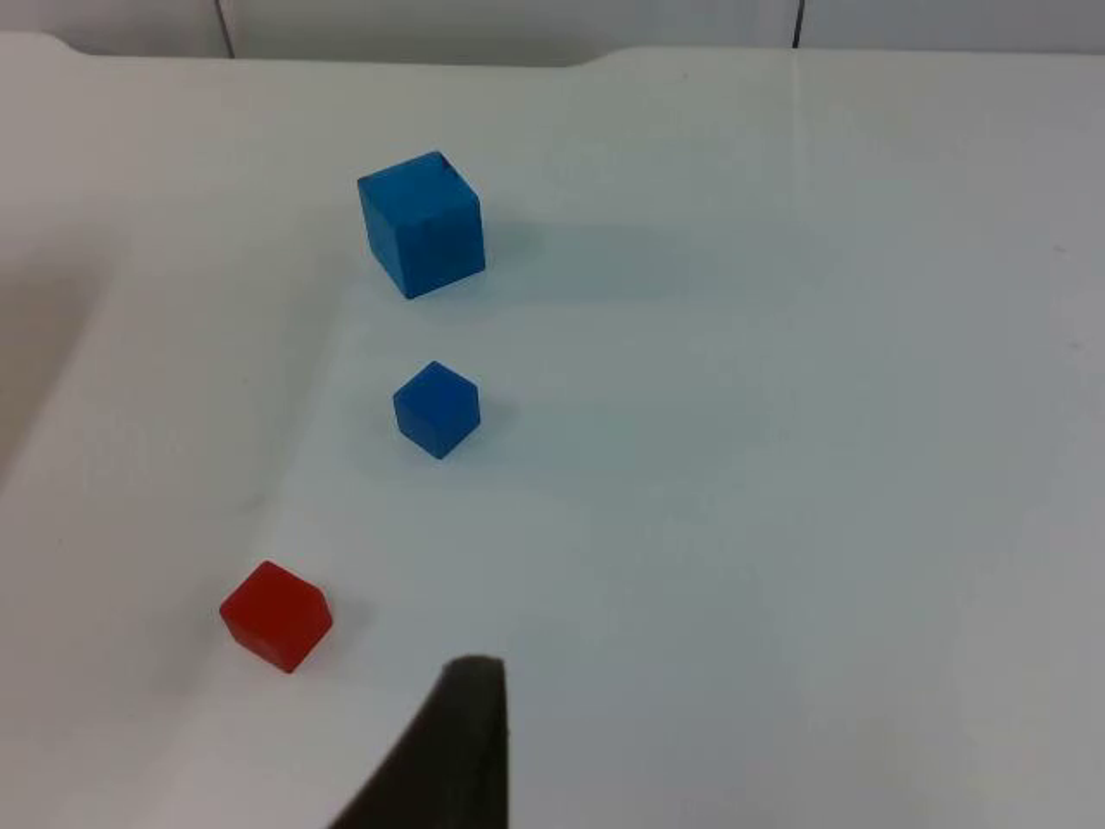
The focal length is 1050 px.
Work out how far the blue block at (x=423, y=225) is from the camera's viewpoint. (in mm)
Maybe 536mm.
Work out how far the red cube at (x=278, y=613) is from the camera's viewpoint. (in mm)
Maybe 413mm.
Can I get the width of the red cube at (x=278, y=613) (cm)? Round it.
4cm wide.
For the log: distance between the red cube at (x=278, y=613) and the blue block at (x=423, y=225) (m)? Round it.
I get 0.22m.
